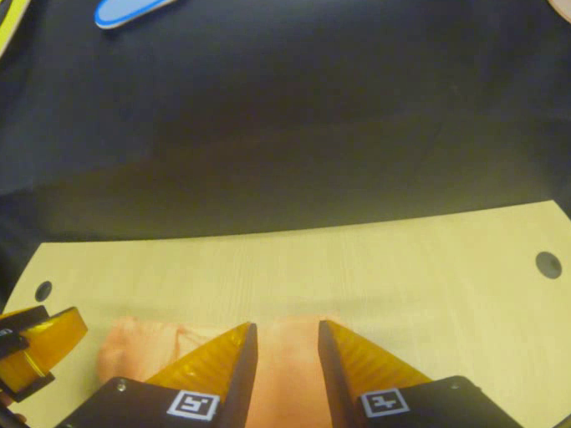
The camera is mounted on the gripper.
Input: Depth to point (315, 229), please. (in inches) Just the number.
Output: 16.4
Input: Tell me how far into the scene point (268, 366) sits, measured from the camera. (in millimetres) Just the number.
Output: 252
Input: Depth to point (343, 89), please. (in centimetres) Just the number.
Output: 22.3
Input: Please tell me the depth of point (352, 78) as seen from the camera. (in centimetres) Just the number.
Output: 21.3
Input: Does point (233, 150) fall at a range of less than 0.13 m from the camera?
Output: no
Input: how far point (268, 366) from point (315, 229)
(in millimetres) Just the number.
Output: 242
